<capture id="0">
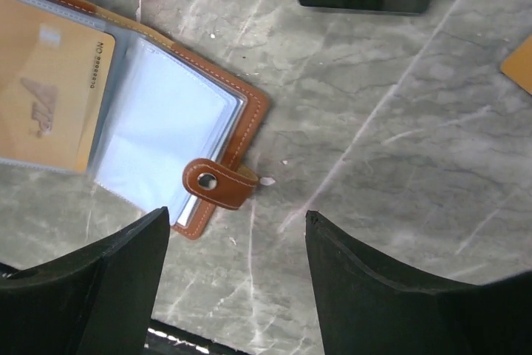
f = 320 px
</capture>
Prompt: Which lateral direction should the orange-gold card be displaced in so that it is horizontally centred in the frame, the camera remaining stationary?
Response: right

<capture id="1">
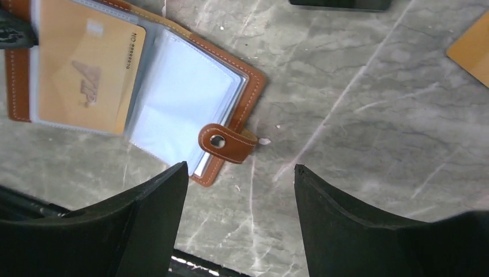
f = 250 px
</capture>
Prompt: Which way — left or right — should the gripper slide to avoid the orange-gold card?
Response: right

